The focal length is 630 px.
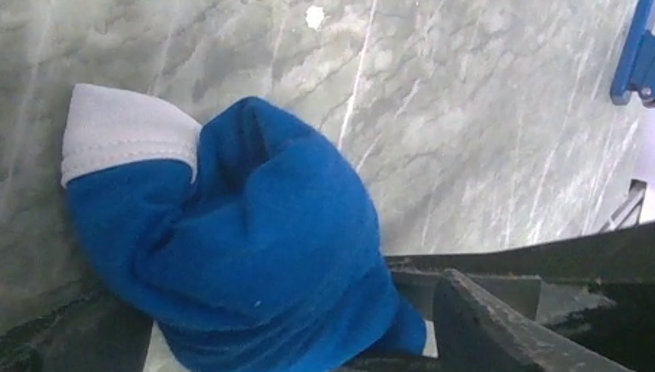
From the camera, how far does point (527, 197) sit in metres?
0.368

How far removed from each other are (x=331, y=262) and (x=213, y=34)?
0.064m

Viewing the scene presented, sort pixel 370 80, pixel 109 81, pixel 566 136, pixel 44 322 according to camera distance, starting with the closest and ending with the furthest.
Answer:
1. pixel 44 322
2. pixel 109 81
3. pixel 370 80
4. pixel 566 136

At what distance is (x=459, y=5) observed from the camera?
24.2cm

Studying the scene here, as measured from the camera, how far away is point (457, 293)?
12.5cm

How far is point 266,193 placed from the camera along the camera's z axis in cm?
11.7

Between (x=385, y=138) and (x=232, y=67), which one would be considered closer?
(x=232, y=67)

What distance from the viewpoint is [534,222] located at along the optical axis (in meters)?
0.391

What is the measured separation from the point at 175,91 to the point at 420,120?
0.390ft

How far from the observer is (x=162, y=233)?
0.381 ft

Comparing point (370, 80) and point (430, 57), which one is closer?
point (370, 80)

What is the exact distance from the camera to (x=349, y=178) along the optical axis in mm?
130

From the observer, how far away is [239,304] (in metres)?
0.115

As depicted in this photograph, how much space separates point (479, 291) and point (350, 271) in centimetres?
2.8

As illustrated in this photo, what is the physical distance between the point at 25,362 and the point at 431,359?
10.2 cm

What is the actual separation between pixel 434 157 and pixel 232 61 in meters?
0.125

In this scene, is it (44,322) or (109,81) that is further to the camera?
(109,81)

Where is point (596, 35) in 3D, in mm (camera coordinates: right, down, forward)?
(165, -92, 389)

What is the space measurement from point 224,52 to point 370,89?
6.8 centimetres

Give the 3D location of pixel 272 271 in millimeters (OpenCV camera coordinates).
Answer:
(-10, 16, 116)

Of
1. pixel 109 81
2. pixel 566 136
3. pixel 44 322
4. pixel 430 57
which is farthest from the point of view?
pixel 566 136

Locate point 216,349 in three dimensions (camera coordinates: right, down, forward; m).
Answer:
(-0.023, 0.034, 0.127)

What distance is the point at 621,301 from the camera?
0.531 ft
